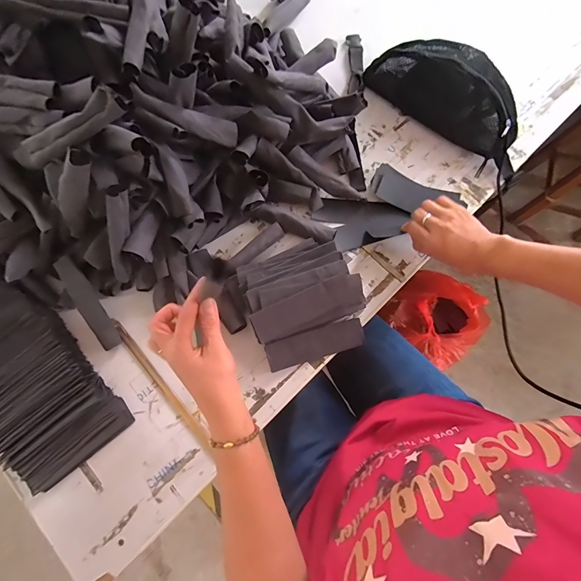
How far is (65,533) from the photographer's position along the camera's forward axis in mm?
458

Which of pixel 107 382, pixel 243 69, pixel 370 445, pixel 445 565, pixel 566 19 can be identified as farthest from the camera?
pixel 566 19

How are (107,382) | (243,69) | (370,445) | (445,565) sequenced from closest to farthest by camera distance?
(445,565)
(370,445)
(243,69)
(107,382)

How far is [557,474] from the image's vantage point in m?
0.239

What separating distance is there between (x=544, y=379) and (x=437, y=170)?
105.0 cm

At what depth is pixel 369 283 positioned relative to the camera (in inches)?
20.97

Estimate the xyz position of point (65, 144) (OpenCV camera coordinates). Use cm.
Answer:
(-26.2, -17.0, 38.8)

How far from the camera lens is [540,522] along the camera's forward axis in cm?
21.1

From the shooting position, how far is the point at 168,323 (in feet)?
1.253

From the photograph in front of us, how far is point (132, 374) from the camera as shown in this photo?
0.507 m

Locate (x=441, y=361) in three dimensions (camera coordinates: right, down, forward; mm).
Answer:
(483, 227, 1048)

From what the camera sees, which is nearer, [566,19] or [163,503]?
[163,503]

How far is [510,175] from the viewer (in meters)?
0.564

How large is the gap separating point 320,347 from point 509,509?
0.991ft

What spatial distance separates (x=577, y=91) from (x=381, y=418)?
716 mm

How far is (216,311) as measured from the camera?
14.47 inches

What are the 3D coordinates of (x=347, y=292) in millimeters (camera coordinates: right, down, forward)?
(83, 3, 479)

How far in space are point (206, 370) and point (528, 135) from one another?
26.78 inches

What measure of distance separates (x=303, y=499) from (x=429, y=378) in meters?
0.273

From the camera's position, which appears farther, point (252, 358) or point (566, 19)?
point (566, 19)

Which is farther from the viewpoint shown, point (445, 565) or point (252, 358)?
point (252, 358)

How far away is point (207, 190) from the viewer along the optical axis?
0.516 m

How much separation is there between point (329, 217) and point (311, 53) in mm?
270
